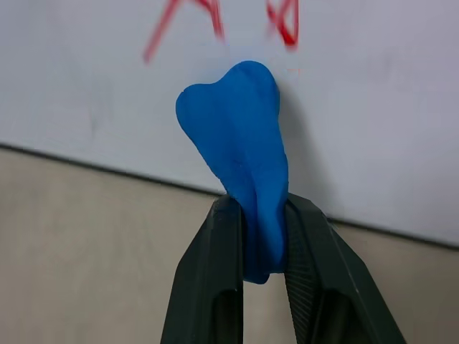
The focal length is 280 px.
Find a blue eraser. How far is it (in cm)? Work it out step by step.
Location: (228, 116)
Opposite edges: (218, 81), (285, 241)
Apparent span = sqrt((285 - 218)^2 + (241 - 81)^2) = 173 px
Actual span ≈ 5.7 cm
Depth = focal length * actual span / apparent span = 280 * 5.7 / 173 = 9.2 cm
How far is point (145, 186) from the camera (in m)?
0.145
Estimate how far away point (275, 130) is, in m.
0.094
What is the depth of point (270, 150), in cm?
9.2
